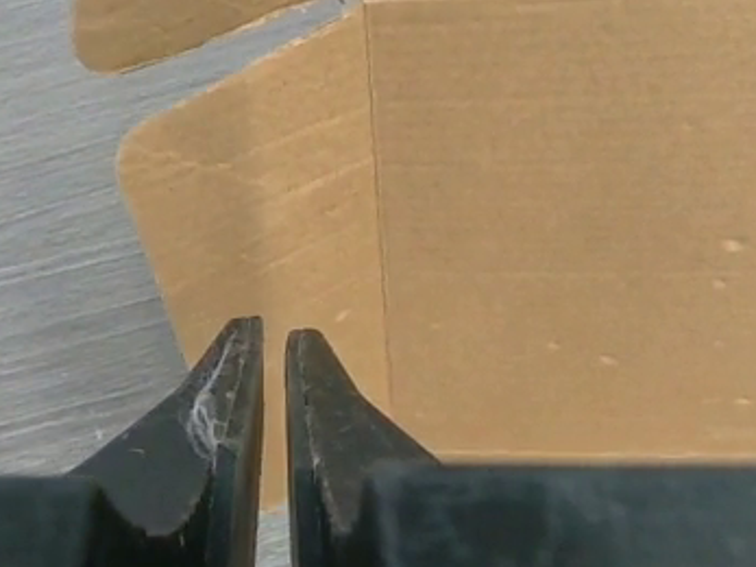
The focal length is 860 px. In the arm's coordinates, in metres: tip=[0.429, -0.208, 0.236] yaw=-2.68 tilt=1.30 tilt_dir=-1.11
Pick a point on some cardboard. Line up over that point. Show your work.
Cardboard: pixel (608, 186)
Going straight down, the gripper lands at: (258, 492)
Gap right in the picture: about 0.080 m
Gap up in the picture: about 0.045 m
Picture right, in the arm's axes = (cos(yaw), sin(yaw)) = (cos(-2.68), sin(-2.68)) = (-0.895, -0.445)
Picture up, in the arm's axes = (-sin(yaw), cos(yaw)) = (0.445, -0.895)
Move = gap right * picture right + gap up * picture up = 0.080 * (-0.895, -0.445) + 0.045 * (0.445, -0.895) = (-0.052, -0.076) m
Goal = tip + move = (0.429, -0.208) + (-0.052, -0.076) = (0.377, -0.284) m
Distance to move = sqrt((-0.052)^2 + (-0.076)^2) = 0.092 m
Lined up before the move (within 0.02 m)? 0.092 >= 0.02, so no
